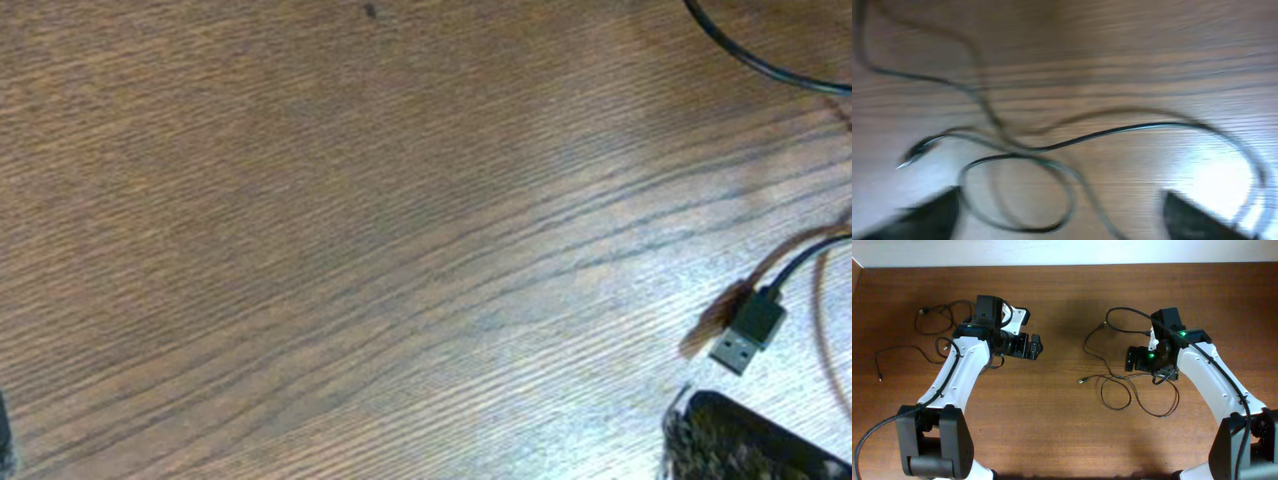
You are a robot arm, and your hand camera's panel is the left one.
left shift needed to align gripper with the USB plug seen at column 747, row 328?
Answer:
No
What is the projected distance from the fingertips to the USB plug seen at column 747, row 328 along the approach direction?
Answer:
To be level with the USB plug seen at column 747, row 328, the gripper must still advance 12.3 centimeters.
